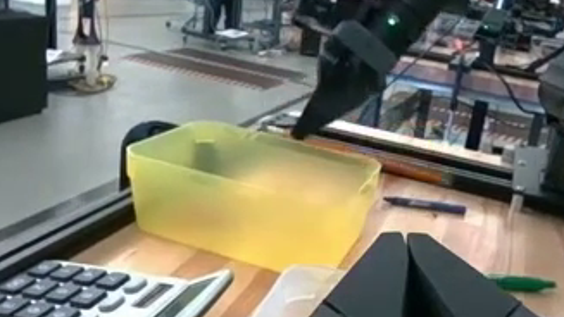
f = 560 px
What's farther from the viewpoint: pixel (88, 21) or pixel (25, 135)?
pixel (88, 21)
Which is at a greater distance from the camera, pixel (454, 180) or pixel (378, 312)?
Pixel (454, 180) is more distant.
Camera distance of pixel (542, 173)?
Depth: 628 mm.
In this image, which is closer: pixel (206, 217) or pixel (373, 7)?
Pixel (206, 217), I think.
